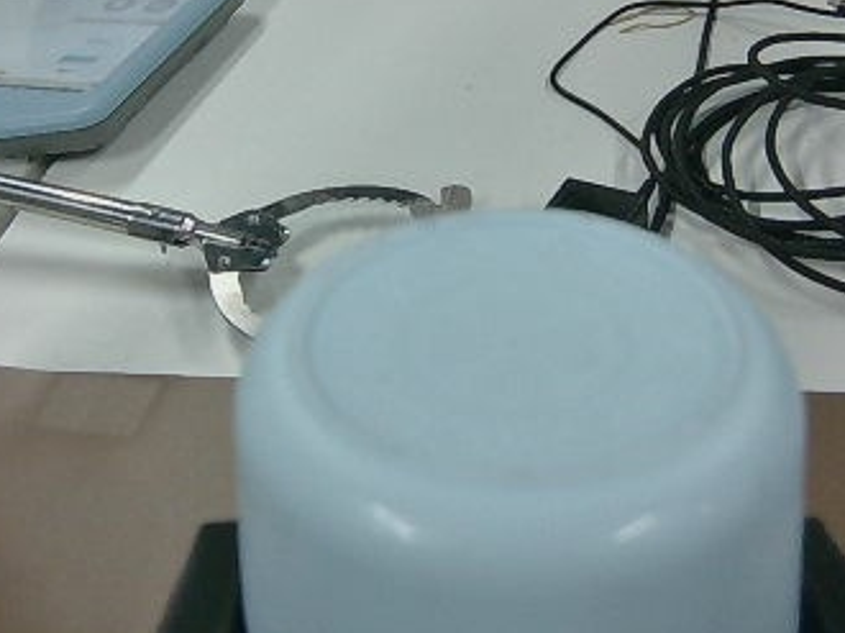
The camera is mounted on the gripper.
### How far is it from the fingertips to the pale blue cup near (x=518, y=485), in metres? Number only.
0.064

